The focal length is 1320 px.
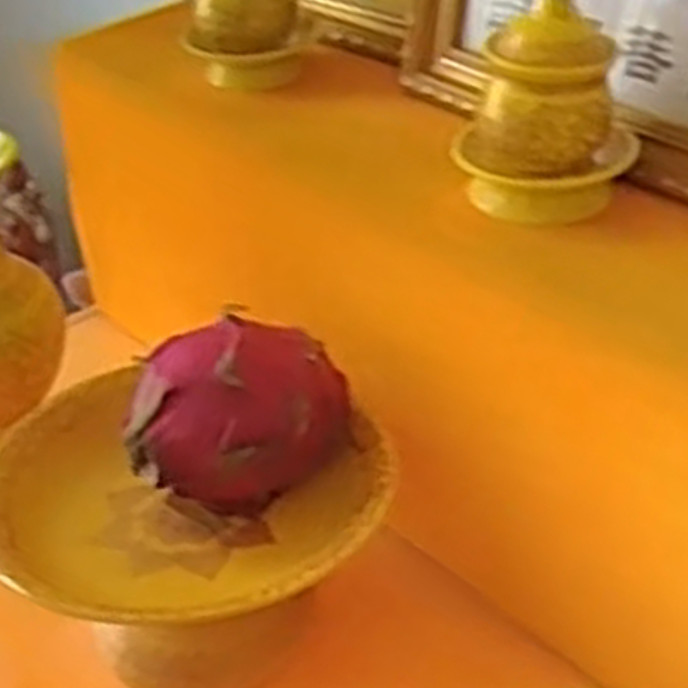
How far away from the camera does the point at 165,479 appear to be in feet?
2.042

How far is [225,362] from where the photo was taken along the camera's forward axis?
2.012ft

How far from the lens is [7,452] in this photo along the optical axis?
2.178ft

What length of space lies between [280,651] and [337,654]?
28mm

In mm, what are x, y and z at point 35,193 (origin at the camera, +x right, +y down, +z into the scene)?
(-287, -140, 1213)

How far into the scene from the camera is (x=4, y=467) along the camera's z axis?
653mm

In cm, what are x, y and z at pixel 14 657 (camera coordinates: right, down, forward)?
(-17.3, 16.5, 67.6)

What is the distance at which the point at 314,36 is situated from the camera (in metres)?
0.809

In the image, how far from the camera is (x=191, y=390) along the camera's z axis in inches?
24.25

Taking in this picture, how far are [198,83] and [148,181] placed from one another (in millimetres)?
89

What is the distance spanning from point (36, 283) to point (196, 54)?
0.550 feet

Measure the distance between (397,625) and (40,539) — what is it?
18.4cm

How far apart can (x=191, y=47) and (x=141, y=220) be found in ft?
0.463

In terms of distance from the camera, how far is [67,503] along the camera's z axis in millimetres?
650

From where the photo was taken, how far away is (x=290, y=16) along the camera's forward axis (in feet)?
2.604

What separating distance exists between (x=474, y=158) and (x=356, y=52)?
202 mm

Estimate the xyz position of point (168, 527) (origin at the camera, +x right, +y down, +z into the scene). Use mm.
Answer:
(-87, 91, 647)

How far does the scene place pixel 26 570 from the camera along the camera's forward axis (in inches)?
24.09
